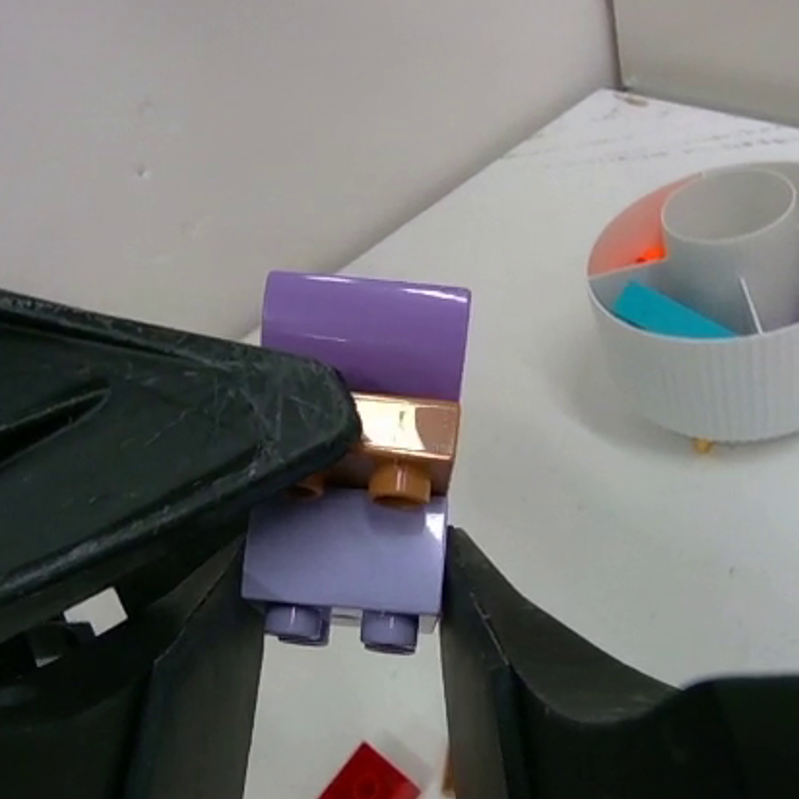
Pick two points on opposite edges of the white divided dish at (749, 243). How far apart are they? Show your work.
Real size ≈ 14.2 cm
Edge pixels: (742, 165), (742, 441)
Apparent size = 441 - 165 = 276 px
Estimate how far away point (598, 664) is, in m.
0.082
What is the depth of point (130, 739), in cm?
6.7
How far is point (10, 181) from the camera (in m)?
0.557
